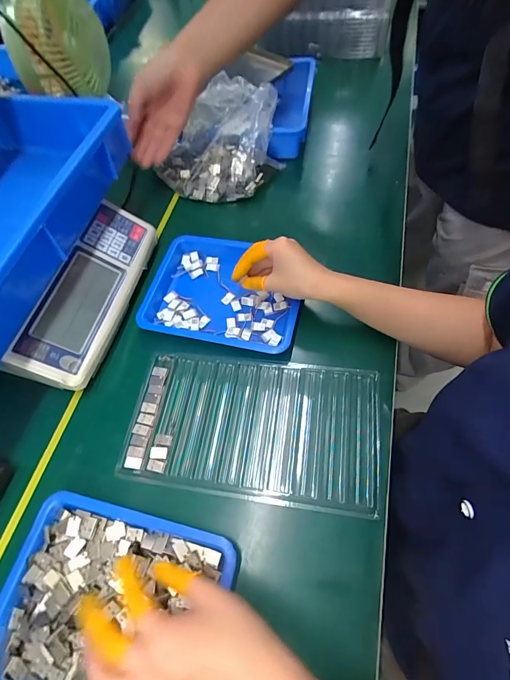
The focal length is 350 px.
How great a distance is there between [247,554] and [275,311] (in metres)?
0.294

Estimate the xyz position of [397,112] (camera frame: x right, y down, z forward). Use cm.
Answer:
(22.3, -35.8, 55.7)

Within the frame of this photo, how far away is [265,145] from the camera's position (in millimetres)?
606

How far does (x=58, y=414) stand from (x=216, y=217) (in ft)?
1.377

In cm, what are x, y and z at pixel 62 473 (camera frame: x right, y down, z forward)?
(-23.1, 16.0, 42.5)

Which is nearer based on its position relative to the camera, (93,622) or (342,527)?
(93,622)

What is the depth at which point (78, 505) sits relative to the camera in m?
0.380

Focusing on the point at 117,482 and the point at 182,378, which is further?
the point at 182,378

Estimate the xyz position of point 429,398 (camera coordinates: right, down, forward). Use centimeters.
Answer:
(51.4, 17.1, 104.2)

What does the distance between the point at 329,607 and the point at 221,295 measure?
0.388 metres

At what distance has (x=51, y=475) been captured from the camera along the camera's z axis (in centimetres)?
42.5

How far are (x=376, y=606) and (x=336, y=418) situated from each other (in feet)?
0.589

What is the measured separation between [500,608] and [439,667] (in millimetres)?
104

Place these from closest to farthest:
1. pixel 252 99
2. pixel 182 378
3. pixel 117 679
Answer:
1. pixel 117 679
2. pixel 182 378
3. pixel 252 99

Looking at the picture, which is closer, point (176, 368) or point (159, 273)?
point (176, 368)

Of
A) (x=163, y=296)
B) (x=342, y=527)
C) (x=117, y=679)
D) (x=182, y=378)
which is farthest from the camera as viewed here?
(x=163, y=296)

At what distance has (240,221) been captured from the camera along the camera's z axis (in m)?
0.661

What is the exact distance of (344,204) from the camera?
0.698 meters

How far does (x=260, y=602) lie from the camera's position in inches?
13.51

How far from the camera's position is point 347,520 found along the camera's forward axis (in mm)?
368

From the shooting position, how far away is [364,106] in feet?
3.204

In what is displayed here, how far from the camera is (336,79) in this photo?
0.861 meters

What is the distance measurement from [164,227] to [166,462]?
0.455 meters
